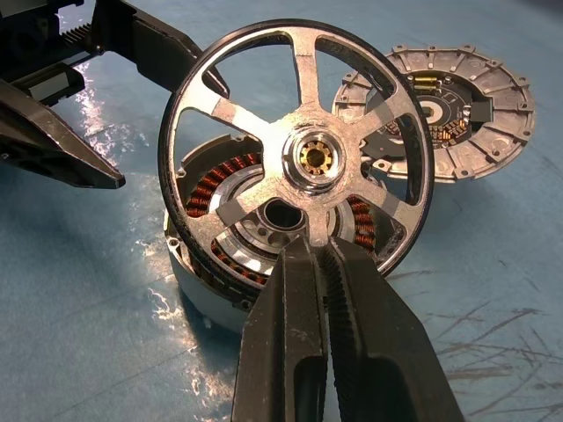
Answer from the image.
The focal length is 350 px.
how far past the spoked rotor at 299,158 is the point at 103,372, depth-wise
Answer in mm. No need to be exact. about 28mm
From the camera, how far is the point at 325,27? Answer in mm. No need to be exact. about 99mm
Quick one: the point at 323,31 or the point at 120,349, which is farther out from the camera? the point at 120,349
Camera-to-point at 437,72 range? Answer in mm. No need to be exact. about 184mm
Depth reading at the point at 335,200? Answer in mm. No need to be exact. about 100mm
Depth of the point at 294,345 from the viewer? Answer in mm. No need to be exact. about 61mm
